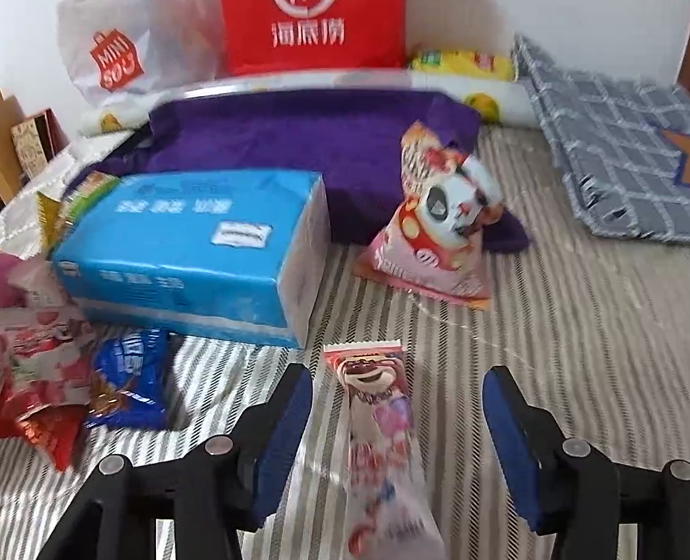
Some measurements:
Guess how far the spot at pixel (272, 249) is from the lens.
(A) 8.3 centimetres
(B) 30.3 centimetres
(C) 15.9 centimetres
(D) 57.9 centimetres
C
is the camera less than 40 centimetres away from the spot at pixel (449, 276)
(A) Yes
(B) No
A
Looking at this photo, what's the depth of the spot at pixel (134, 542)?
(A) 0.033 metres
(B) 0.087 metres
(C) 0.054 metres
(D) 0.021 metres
C
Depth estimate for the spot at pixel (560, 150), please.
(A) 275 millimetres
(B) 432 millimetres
A
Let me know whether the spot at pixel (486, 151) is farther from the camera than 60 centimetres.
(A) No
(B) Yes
A
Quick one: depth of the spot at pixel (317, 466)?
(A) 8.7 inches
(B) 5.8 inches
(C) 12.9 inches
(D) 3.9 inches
B
